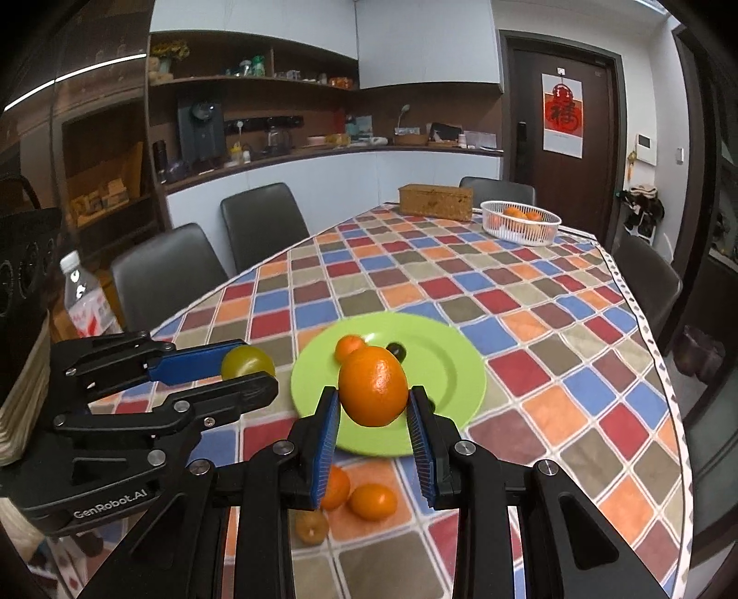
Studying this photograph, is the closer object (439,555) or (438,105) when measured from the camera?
(439,555)

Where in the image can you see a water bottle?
(85, 299)

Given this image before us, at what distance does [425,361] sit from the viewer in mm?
347

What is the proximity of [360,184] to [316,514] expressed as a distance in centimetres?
191.7

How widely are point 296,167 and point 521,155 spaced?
1.73 m

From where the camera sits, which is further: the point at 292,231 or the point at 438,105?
the point at 438,105

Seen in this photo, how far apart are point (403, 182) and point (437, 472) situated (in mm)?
2113

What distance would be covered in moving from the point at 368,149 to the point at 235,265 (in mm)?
1290

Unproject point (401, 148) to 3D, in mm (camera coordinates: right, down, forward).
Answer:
(198, -1211, 1777)

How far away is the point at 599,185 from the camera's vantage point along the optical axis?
1532mm

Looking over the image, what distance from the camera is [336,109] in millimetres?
1897

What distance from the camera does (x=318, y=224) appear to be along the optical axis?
1.52 metres

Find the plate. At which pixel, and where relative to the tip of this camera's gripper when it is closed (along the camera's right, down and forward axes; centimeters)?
[452,368], offset (9.2, 2.4, 19.6)

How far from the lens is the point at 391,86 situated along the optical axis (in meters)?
1.56

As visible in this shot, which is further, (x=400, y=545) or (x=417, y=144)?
(x=417, y=144)

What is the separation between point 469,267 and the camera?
58.0 centimetres

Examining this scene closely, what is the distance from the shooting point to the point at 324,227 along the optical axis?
1576 millimetres

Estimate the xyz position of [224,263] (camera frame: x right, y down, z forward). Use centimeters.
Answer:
(-62.2, -22.6, 105.8)

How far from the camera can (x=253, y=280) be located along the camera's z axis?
1.920ft
